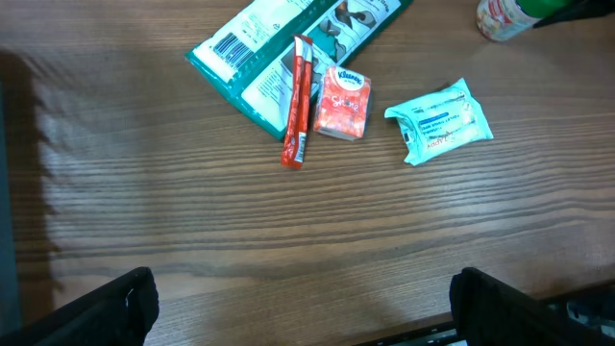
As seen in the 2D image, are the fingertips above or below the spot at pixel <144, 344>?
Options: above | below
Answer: above
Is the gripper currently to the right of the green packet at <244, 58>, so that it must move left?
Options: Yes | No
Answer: Yes
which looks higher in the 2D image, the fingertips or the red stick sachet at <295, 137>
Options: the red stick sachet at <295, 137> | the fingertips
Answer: the red stick sachet at <295, 137>
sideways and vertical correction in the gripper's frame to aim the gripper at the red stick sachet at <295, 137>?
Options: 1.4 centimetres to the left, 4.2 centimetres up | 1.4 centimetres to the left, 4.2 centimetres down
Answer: 1.4 centimetres to the left, 4.2 centimetres down
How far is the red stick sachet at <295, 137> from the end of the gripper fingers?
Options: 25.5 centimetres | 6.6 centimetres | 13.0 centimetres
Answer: 25.5 centimetres
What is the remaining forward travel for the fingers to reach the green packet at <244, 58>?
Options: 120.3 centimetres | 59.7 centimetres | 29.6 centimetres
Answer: 29.6 centimetres
